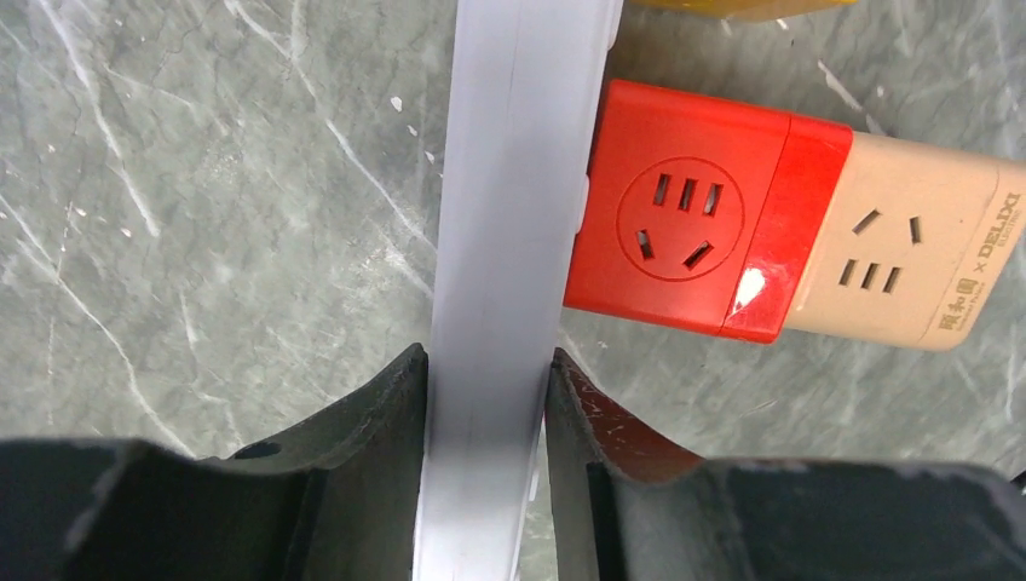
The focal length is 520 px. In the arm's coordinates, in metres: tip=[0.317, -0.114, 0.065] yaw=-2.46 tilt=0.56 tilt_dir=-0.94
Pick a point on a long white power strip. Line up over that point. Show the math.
Long white power strip: pixel (532, 42)
Spot straight below the gripper: (490, 354)
Error right in the picture ≈ 0.010 m
Error up in the picture ≈ 0.078 m
Picture right, in the arm's axes = (cos(yaw), sin(yaw)) = (cos(-2.46), sin(-2.46)) = (-0.777, -0.630)
Picture up, in the arm's axes = (-sin(yaw), cos(yaw)) = (0.630, -0.777)
Move = error right × picture right + error up × picture up = 0.010 × (-0.777, -0.630) + 0.078 × (0.630, -0.777) = (0.041, -0.067) m
New position = tip + move = (0.317, -0.114) + (0.041, -0.067) = (0.358, -0.181) m
Distance to move = √(0.041² + (-0.067)²) = 0.079 m
Lined up before the move (within 0.02 m)? 0.079 ≥ 0.02, so no
